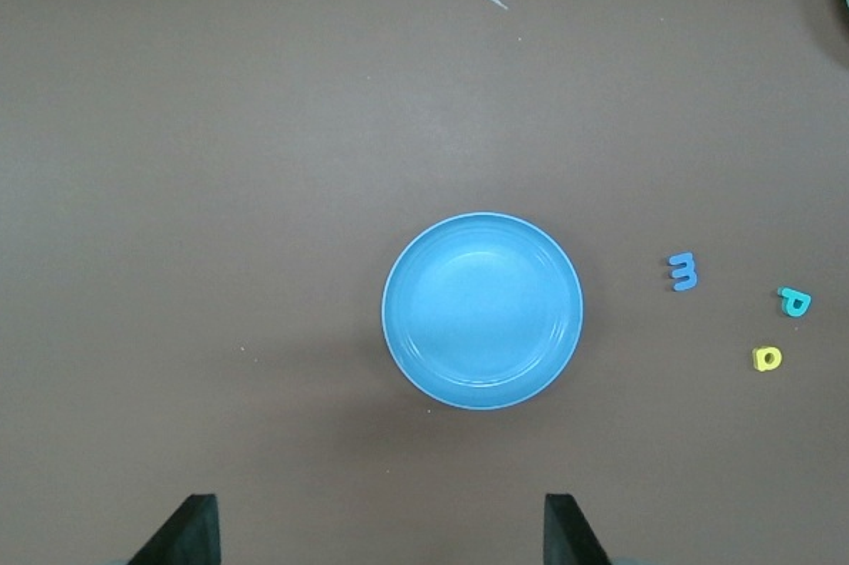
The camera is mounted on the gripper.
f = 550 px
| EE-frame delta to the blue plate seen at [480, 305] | 0.074 meters right; 0.020 meters up; 0.400 meters forward |
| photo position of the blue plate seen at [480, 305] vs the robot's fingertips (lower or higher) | higher |
